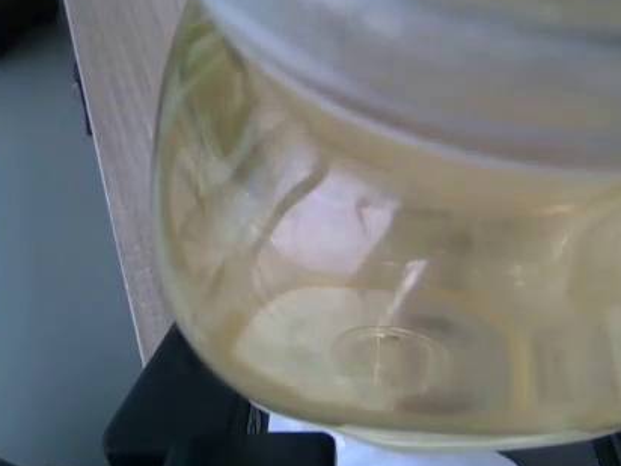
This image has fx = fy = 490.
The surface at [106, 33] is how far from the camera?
About 34 centimetres.

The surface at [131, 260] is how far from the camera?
About 23 centimetres.

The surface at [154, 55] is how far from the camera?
About 34 centimetres.

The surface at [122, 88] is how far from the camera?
About 31 centimetres.

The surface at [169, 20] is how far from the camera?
About 37 centimetres.

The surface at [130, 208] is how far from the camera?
About 25 centimetres.

